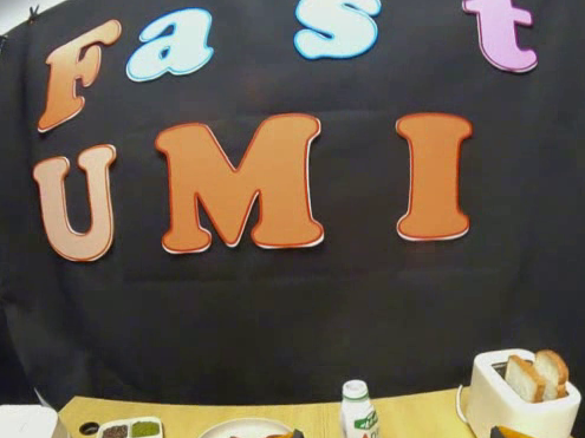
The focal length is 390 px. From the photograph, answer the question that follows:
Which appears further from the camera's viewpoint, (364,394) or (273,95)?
(273,95)

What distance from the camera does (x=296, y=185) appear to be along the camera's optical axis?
31.20 inches

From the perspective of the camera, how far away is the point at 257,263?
0.822 m

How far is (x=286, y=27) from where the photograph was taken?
773 millimetres

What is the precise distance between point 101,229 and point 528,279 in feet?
3.456

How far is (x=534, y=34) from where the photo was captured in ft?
2.306

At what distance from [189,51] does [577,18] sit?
39.32 inches

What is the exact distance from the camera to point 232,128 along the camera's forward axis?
31.53 inches

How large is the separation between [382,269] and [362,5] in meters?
0.704

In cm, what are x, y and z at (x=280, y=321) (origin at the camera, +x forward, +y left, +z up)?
(82.8, 3.3, -25.9)

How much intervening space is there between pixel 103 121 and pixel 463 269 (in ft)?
3.156

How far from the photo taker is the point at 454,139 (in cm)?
75.0

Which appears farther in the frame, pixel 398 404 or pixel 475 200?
pixel 475 200

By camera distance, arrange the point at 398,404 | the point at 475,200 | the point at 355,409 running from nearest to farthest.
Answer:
1. the point at 355,409
2. the point at 398,404
3. the point at 475,200

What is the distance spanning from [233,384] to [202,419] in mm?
162

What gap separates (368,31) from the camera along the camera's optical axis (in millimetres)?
753

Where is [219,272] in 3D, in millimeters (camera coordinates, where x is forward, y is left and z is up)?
(835, 168, -129)

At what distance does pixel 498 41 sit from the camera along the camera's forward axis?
0.716m

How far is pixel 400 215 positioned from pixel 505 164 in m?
0.277

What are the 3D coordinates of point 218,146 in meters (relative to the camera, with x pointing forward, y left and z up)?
(0.804, 0.167, 0.178)

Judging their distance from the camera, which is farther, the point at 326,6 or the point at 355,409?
the point at 326,6

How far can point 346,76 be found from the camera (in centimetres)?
76.6

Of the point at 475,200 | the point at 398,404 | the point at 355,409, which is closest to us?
the point at 355,409
